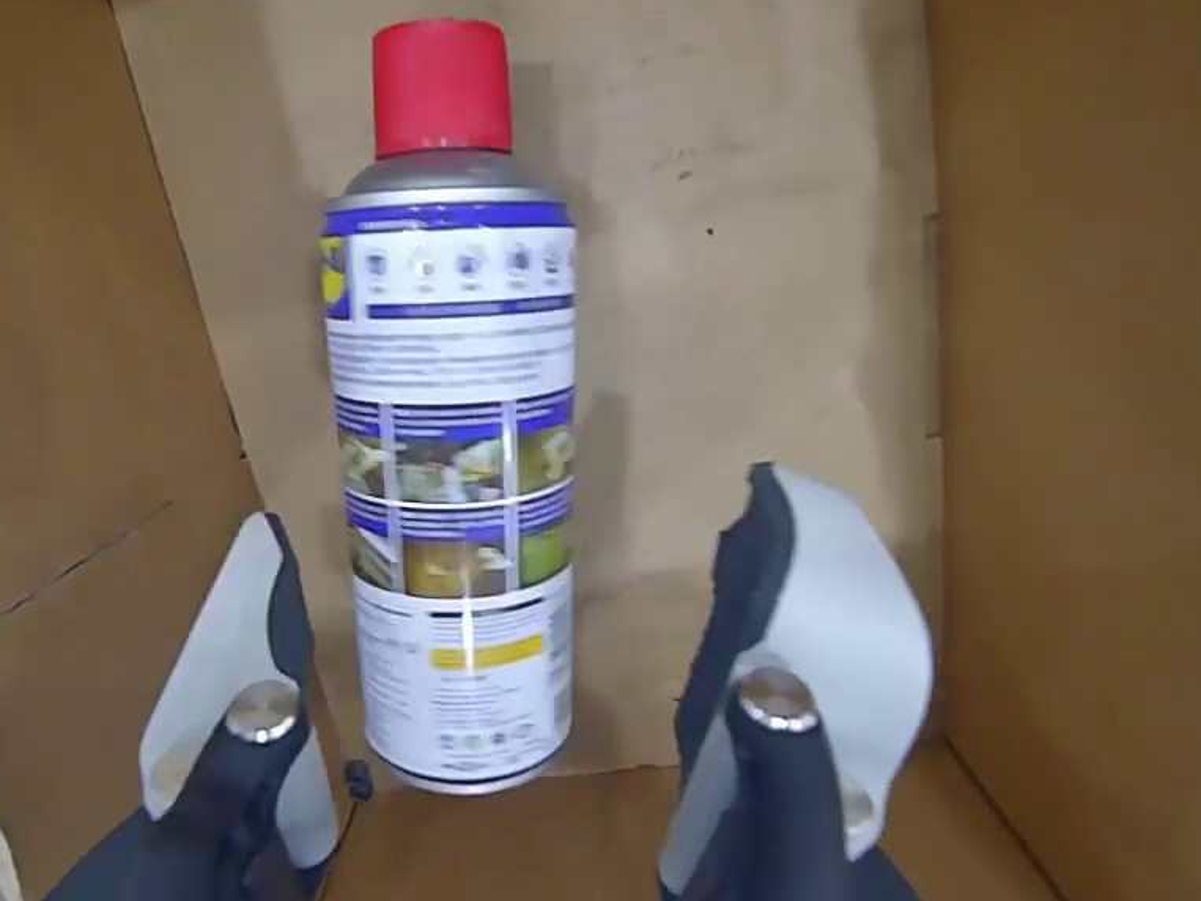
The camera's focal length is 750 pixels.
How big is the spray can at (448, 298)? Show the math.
Actual size ~ 17.2 cm
Edges: (448, 19), (448, 791)
Size in pixels = 791 - 19 = 772 px
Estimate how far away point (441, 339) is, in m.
0.15
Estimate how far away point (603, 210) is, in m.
0.21
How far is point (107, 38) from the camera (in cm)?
19.9
